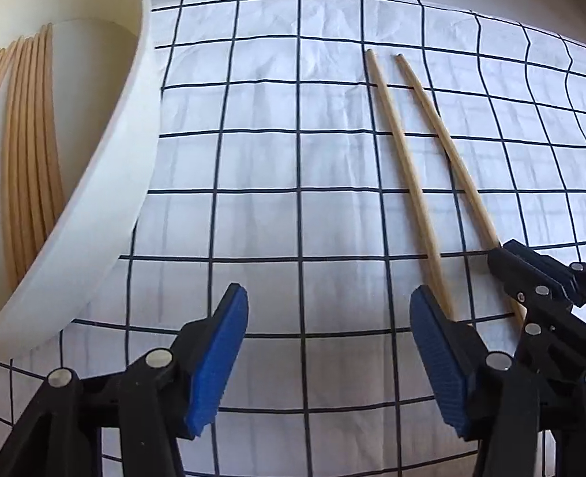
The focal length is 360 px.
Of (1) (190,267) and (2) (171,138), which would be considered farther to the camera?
(2) (171,138)

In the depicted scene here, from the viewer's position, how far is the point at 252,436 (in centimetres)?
15.8

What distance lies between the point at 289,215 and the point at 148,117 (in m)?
0.089

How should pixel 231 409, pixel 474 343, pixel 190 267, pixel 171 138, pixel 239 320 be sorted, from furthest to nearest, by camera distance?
1. pixel 171 138
2. pixel 190 267
3. pixel 231 409
4. pixel 239 320
5. pixel 474 343

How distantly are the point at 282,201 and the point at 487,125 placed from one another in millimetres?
151

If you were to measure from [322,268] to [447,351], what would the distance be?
0.104m

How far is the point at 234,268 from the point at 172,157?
0.257 ft

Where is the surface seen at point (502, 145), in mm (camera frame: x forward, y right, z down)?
(204, 142, -61)

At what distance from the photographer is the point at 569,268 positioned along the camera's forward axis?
0.459ft

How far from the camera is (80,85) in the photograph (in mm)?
190

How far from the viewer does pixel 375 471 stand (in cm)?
15.1

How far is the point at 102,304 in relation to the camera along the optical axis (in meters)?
0.176

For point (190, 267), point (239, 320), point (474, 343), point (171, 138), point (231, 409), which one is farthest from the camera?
point (171, 138)

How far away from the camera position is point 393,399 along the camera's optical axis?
0.533 ft

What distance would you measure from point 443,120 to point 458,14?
0.320 ft

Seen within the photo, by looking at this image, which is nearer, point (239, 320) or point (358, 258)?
point (239, 320)

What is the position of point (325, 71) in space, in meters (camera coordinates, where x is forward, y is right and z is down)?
(0.218, 0.020, -0.111)

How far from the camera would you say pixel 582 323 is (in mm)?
105

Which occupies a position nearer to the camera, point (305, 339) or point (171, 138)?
point (305, 339)

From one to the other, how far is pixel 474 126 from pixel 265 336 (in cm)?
18.7

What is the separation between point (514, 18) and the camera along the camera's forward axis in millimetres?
253

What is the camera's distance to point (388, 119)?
208 millimetres

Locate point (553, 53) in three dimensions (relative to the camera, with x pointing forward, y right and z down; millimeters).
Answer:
(206, 216, -151)
